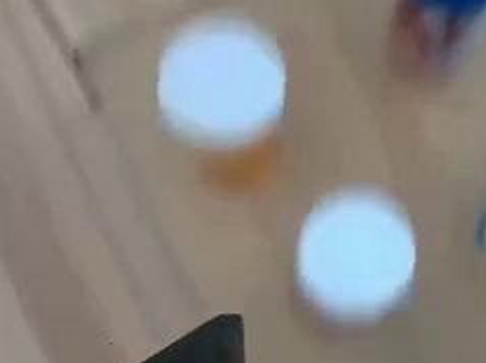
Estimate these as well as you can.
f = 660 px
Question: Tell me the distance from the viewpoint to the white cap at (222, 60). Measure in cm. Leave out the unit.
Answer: 23.5

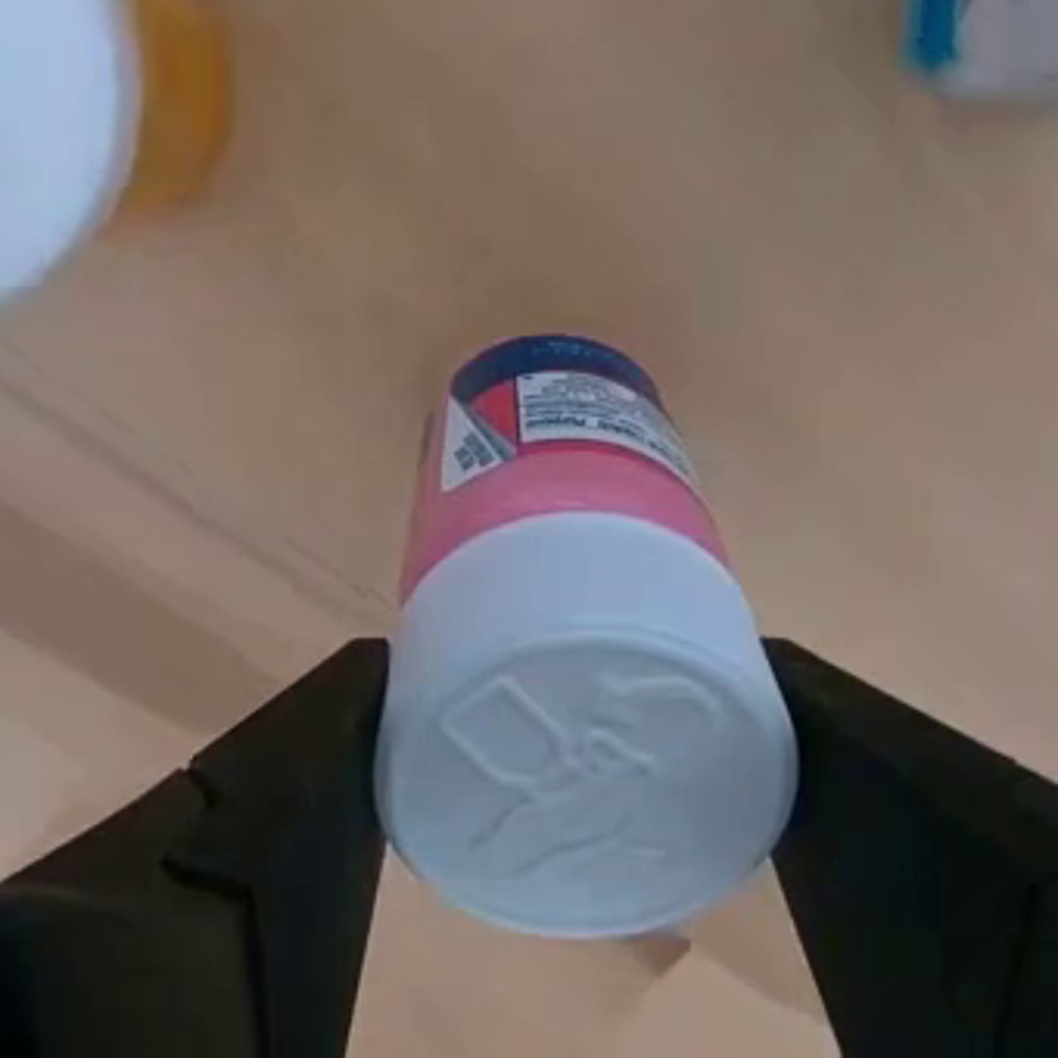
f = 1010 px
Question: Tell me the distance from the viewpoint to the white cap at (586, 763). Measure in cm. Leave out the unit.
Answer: 8.8

